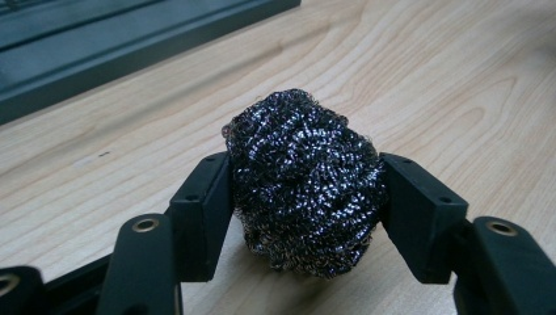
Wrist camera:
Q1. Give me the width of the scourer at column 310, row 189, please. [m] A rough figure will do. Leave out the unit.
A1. 0.04

